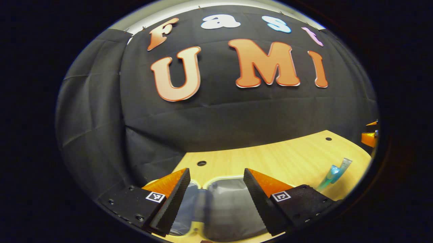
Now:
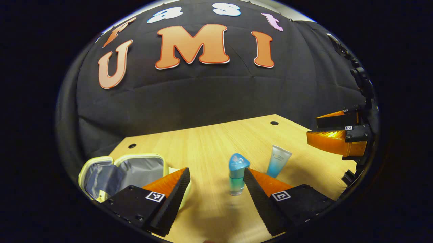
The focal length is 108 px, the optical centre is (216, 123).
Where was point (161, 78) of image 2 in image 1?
[242, 97]
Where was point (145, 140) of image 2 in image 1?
[215, 158]
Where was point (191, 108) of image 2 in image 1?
[268, 127]
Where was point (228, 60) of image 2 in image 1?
[298, 82]
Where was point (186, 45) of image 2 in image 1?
[264, 64]
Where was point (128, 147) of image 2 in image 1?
[197, 164]
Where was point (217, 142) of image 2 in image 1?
[292, 159]
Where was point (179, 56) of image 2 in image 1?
[259, 76]
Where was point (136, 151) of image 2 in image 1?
[210, 169]
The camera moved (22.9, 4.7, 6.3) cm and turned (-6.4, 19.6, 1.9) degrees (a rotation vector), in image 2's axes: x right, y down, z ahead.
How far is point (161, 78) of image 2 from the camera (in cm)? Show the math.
In image 1: (242, 97)
Lens distortion: too large to triangulate
Depth ≈ 46.9 cm
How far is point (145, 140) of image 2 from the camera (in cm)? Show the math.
In image 1: (215, 158)
Lens distortion: too large to triangulate
Depth ≈ 54.0 cm
